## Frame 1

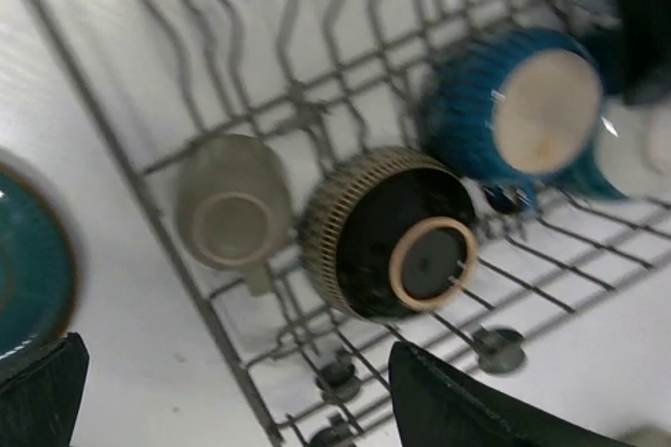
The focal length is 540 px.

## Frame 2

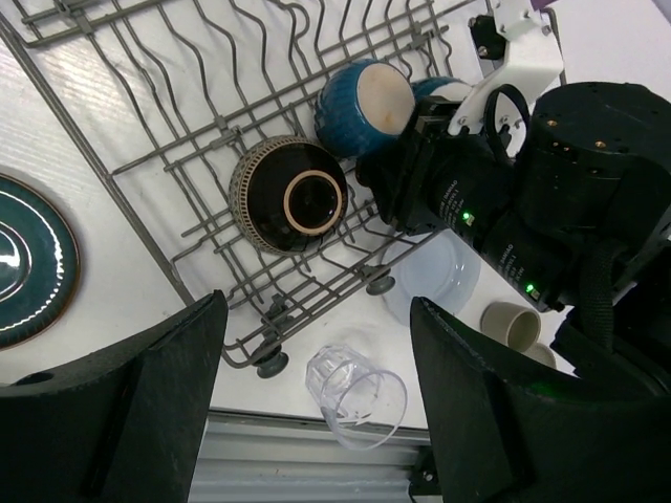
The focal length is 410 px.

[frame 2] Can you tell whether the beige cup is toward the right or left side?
right
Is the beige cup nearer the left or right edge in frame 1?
left
